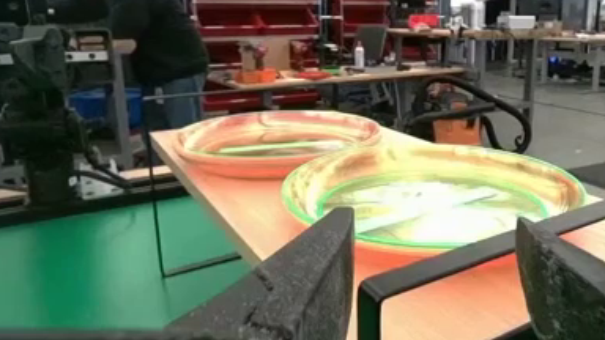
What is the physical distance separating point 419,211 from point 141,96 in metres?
2.67

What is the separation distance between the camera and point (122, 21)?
244.2 cm

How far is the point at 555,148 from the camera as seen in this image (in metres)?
3.54

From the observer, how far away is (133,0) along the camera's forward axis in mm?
2427

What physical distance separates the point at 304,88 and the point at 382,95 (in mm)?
1309

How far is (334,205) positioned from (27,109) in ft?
1.74

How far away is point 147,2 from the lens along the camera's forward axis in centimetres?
246.3

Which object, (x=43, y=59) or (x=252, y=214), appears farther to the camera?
(x=43, y=59)

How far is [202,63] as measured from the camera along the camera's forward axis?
2.69 m

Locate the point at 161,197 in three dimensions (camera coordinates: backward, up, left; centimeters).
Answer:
(-72.4, -3.6, 18.5)

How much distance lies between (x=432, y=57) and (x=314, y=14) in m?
1.05

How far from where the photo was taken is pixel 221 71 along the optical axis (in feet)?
10.60

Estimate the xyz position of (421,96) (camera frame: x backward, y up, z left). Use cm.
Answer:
(-318.7, 46.9, -76.5)

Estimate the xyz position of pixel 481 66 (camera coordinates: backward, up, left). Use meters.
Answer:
(-3.477, 0.736, -1.277)

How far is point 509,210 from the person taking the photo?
22.6 centimetres

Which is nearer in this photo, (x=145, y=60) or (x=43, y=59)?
(x=43, y=59)

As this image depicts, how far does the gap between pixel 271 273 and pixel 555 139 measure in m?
4.19

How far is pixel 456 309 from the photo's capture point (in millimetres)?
167

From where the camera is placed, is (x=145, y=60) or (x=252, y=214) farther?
(x=145, y=60)

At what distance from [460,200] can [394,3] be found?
4.23 metres

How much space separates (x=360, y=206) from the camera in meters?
0.24

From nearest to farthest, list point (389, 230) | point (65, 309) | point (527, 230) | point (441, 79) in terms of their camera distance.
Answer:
1. point (527, 230)
2. point (389, 230)
3. point (65, 309)
4. point (441, 79)

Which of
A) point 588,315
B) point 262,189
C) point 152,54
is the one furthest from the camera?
point 152,54
